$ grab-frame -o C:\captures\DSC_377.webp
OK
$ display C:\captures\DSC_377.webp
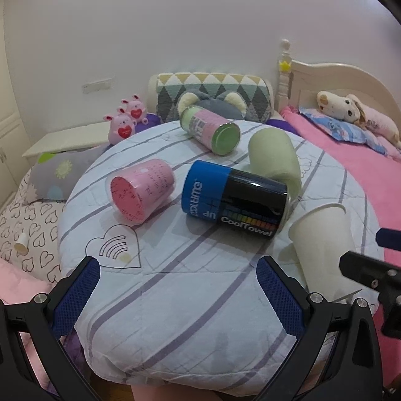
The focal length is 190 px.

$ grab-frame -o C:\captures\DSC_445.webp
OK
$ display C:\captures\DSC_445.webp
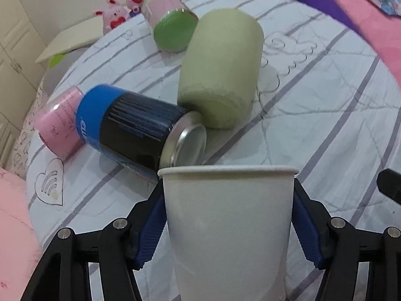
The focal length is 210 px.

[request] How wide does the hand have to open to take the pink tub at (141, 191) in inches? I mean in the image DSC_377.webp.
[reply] 2.2 inches
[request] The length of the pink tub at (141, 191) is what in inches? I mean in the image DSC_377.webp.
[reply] 3.2 inches
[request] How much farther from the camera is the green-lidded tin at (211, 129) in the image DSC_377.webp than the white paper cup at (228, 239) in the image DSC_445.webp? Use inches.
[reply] 8.7 inches
